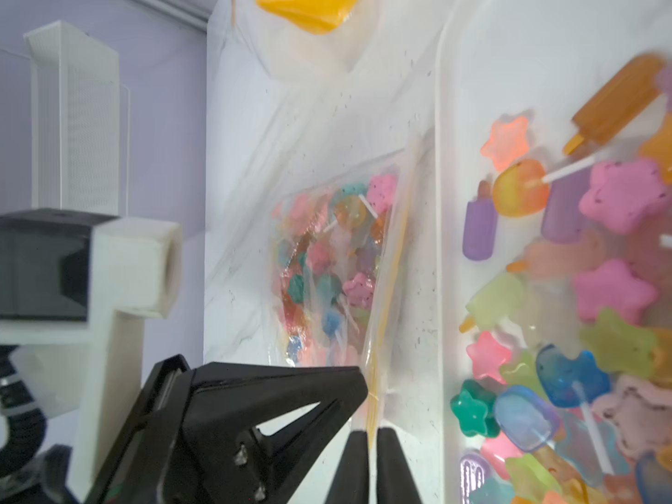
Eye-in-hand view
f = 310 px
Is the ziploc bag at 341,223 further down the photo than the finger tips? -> No.
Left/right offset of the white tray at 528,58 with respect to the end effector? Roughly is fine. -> My estimate is 69 mm to the right.
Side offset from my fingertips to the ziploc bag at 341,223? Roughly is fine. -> About 21 mm to the left, I think.
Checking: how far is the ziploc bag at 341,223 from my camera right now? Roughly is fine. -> Close to 234 mm.
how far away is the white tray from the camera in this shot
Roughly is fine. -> Roughly 135 mm from the viewpoint.
